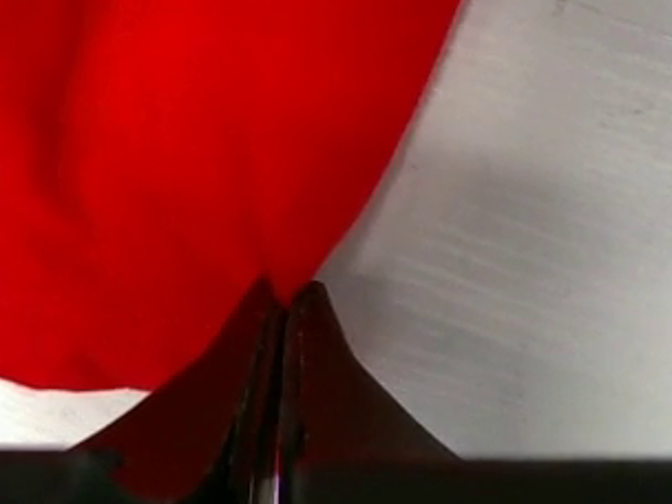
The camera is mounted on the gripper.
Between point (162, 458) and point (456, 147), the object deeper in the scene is point (456, 147).
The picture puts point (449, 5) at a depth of twelve centimetres.
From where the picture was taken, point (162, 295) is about fifteen centimetres away.
